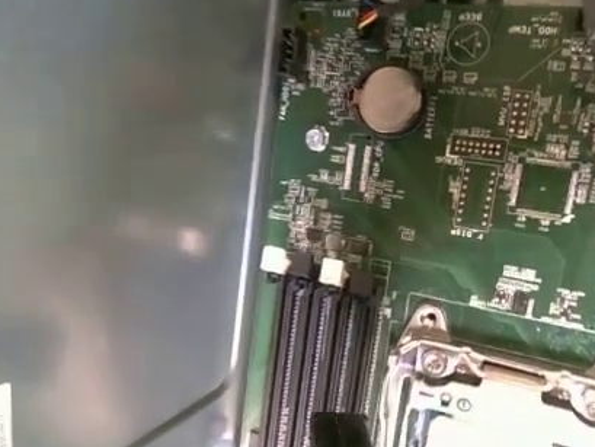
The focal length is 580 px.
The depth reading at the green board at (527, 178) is seventeen centimetres.
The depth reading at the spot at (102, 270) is fourteen centimetres.
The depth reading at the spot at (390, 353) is nineteen centimetres.
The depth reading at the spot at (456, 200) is eighteen centimetres.
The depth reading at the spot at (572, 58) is sixteen centimetres.
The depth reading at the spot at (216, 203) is eighteen centimetres.
